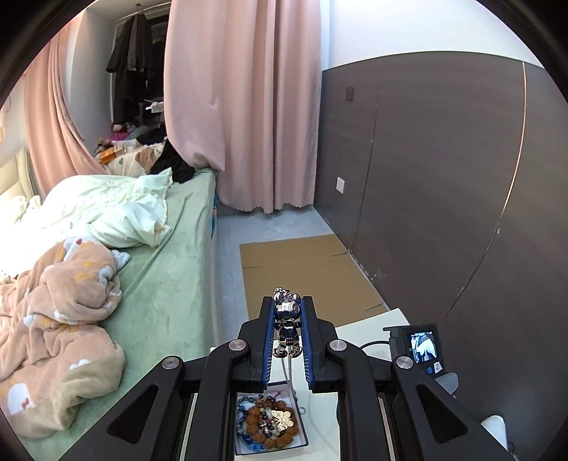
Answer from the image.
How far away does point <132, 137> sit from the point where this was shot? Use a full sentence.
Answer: Point <132, 137> sits 146.9 cm from the camera.
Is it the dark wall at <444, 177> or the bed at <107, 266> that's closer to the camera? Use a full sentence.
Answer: Comparing the dark wall at <444, 177> and the bed at <107, 266>, the smaller distance from the camera belongs to the bed.
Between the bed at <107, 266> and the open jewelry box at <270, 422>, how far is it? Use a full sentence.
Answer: The straight-line distance between the open jewelry box at <270, 422> and the bed at <107, 266> is 51.8 cm.
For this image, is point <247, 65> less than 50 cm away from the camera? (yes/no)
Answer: no
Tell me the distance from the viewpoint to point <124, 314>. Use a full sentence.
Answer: Looking through the camera, point <124, 314> is about 41.4 cm away.
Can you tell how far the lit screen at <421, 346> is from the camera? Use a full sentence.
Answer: The z-distance from the camera to the lit screen at <421, 346> is 23.2 cm.
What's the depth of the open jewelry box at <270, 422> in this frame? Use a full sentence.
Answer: The z-distance from the camera to the open jewelry box at <270, 422> is 25.6 cm.
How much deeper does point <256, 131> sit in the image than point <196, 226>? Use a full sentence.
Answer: In this image, point <256, 131> is behind point <196, 226> by roughly 55.7 cm.
